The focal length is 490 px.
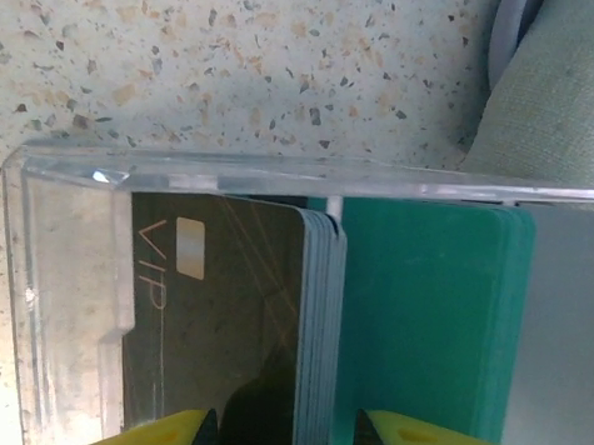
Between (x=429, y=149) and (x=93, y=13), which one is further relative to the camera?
(x=429, y=149)

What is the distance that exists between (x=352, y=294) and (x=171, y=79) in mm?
67

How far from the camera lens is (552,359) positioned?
0.08 meters

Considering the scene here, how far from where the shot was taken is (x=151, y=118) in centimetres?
11.4

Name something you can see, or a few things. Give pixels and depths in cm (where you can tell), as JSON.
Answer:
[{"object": "clear plastic box", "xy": [65, 298]}, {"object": "cloth", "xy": [590, 85], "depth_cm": 12.0}]

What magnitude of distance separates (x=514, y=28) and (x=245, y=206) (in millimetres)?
104

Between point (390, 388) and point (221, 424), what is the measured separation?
0.03 m

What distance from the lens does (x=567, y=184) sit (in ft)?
0.39

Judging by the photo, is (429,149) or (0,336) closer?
(0,336)

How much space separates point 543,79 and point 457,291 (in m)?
0.07

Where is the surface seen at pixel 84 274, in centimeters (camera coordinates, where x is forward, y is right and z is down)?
(11.2, -5.0, 1.2)

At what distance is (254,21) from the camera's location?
0.400 ft

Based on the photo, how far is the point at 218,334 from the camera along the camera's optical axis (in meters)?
0.09

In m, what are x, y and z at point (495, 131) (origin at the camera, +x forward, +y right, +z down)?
(0.130, 0.051, -0.023)

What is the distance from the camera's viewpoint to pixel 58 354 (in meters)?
0.11

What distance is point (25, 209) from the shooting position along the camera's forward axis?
0.10m

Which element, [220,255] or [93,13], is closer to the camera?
[220,255]

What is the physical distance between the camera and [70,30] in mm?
104
